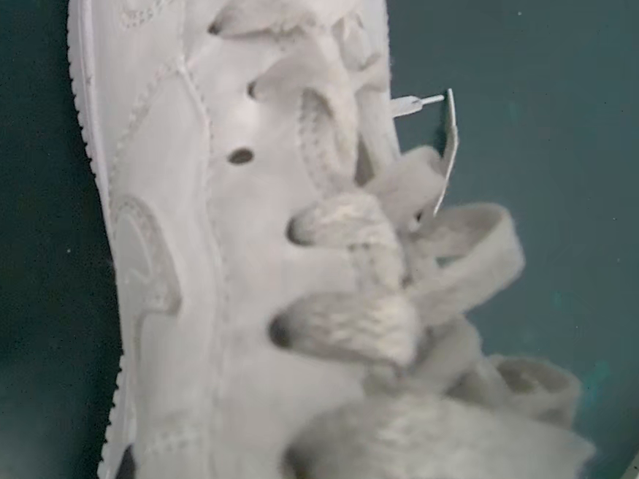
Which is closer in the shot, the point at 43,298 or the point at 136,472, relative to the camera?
the point at 136,472

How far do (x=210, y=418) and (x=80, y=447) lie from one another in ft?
0.304

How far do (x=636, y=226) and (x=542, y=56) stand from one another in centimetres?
13.2

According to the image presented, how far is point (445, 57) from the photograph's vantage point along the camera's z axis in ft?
0.856

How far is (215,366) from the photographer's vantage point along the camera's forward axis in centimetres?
7.9

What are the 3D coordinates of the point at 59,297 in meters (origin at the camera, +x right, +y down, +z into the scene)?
(-0.078, 0.017, 0.136)

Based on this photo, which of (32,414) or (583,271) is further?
(583,271)

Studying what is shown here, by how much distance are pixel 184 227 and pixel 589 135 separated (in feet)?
1.049

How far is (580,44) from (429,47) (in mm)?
139

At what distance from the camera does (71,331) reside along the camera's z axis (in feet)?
0.454

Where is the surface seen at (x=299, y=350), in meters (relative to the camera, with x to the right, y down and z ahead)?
(-0.004, 0.016, 0.078)

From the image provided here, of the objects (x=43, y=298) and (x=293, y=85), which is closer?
(x=293, y=85)

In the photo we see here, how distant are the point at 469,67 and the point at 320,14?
7.29 inches

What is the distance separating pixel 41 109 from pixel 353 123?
9.6cm

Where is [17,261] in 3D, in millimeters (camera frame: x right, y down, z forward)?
(-88, 7, 127)

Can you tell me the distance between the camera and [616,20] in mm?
377

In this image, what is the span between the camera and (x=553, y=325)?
1.036 feet

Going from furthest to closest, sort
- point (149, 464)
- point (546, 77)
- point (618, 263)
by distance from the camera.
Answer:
point (618, 263) → point (546, 77) → point (149, 464)

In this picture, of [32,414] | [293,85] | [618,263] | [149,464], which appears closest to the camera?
[149,464]

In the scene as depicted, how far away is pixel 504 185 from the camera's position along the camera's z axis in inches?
11.40

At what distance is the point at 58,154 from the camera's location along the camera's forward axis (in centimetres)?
13.5

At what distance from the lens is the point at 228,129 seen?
0.309 feet

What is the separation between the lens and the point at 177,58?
0.100 m
